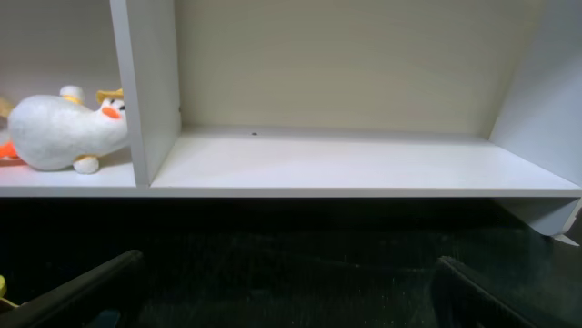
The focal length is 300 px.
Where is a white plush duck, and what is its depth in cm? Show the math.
Position in the image: (64, 133)
Opposite edges: (62, 168), (69, 86)
Size in the image = √((69 - 62)² + (168 - 86)²) = 82 px
Actual size ≈ 8.7 cm
Depth = focal length · actual size / size in the image = 300 · 8.7 / 82 = 31.8 cm
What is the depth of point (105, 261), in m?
0.32
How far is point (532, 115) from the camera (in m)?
0.45
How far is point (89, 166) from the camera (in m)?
0.31
